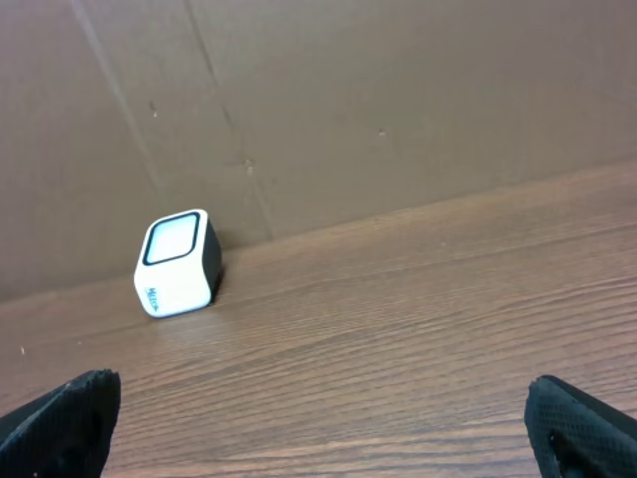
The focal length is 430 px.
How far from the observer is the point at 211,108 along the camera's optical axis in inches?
23.12

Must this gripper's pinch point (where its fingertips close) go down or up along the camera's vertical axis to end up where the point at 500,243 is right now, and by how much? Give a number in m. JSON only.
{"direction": "up", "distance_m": 0.029}

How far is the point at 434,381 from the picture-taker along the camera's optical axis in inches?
12.94

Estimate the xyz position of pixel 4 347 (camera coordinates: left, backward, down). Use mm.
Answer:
(433, -593, 149)

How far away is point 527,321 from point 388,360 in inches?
4.74

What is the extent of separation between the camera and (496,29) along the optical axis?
51.1 cm

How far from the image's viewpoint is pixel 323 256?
22.30 inches

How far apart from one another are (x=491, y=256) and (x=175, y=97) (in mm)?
452

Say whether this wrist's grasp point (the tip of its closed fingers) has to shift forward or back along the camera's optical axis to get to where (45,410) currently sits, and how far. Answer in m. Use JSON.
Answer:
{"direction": "back", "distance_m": 0.022}

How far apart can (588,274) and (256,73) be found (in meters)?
0.444

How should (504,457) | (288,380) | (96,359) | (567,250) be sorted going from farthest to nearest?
(96,359) → (567,250) → (288,380) → (504,457)

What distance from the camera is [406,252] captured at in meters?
0.512

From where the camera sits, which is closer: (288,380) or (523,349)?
(523,349)

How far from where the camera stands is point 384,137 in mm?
583

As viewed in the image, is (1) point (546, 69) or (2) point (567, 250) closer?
(2) point (567, 250)

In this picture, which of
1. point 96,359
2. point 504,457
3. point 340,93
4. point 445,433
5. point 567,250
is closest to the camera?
point 504,457

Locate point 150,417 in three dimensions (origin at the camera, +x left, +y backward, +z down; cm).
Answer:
(15.0, -38.5, 16.0)

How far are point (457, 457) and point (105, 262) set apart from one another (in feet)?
2.102

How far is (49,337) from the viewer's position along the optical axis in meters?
0.583

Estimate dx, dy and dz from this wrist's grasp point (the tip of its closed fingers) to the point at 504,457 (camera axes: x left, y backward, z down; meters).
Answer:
(-0.114, -0.166, 0.099)

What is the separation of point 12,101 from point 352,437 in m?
0.644

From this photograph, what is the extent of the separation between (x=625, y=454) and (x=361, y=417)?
0.899ft

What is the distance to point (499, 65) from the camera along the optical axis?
0.529 metres

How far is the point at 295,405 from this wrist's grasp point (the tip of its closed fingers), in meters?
0.273

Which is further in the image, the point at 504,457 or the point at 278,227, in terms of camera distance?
the point at 278,227

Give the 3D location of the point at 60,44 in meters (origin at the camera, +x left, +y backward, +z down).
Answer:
(0.340, -0.565, -0.257)

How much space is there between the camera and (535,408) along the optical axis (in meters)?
0.090
